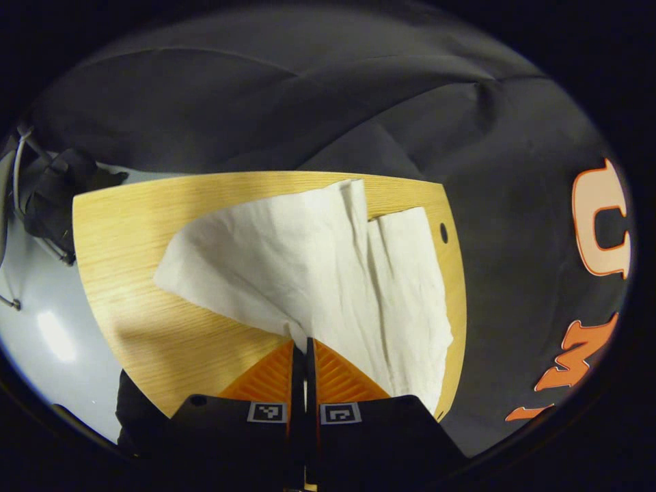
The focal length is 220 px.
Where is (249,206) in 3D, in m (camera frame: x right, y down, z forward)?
(-0.074, -0.043, 0.194)

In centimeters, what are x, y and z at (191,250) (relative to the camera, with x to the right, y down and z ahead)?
(-11.1, 0.4, 15.5)

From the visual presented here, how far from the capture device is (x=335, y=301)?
0.812ft

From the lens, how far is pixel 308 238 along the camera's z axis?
0.234m

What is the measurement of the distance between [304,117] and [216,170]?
45.9 cm

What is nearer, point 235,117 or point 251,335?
point 251,335

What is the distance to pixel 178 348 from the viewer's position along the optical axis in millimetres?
132

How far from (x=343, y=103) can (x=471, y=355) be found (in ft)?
3.496

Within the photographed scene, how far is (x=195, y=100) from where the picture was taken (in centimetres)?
34.6

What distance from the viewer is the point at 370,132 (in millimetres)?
538

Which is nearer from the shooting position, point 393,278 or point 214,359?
point 214,359

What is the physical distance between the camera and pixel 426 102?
407 millimetres

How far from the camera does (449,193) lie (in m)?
0.650

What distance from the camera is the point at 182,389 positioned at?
12.1 cm

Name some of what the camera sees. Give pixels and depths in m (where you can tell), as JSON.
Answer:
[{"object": "dark chair", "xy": [48, 198]}, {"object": "trousers", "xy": [311, 266], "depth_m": 0.231}]

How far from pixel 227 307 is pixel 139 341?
3.56 inches

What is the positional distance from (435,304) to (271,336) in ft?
1.259

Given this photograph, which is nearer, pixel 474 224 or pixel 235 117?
pixel 235 117
